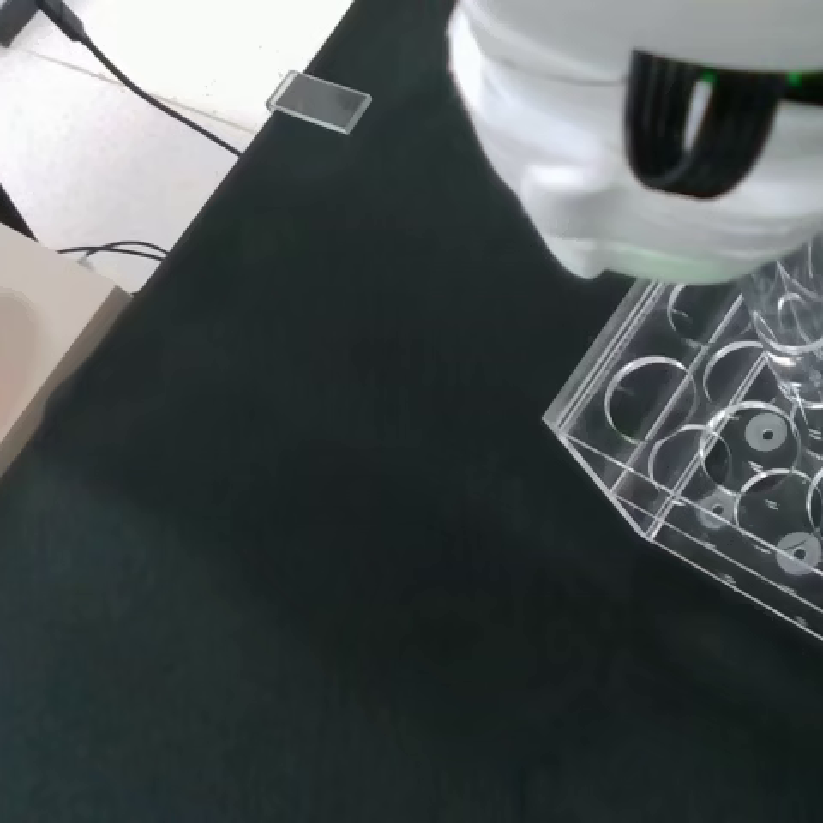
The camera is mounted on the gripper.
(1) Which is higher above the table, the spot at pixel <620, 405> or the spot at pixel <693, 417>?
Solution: The spot at pixel <620, 405> is higher.
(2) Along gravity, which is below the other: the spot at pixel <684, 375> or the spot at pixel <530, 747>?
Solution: It's the spot at pixel <530, 747>.
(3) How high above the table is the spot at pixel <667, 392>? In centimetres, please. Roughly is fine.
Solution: Its height is 4 centimeters.
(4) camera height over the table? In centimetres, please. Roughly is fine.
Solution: The camera is at 26 centimeters.
